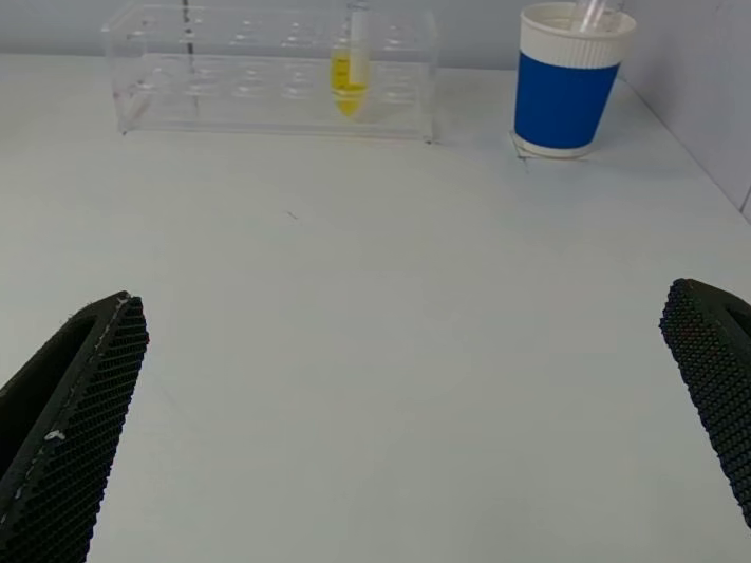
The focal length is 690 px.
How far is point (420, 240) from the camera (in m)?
0.410
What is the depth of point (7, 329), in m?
0.333
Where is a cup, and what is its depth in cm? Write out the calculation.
Position in the image: (569, 56)
Opposite edges: (517, 76), (613, 83)
Apparent size = sqrt((613 - 517)^2 + (83 - 76)^2) = 96 px
Actual size: about 6.4 cm
Depth = focal length * actual size / apparent size = 690 * 6.4 / 96 = 46.0 cm
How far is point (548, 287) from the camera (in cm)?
37.5
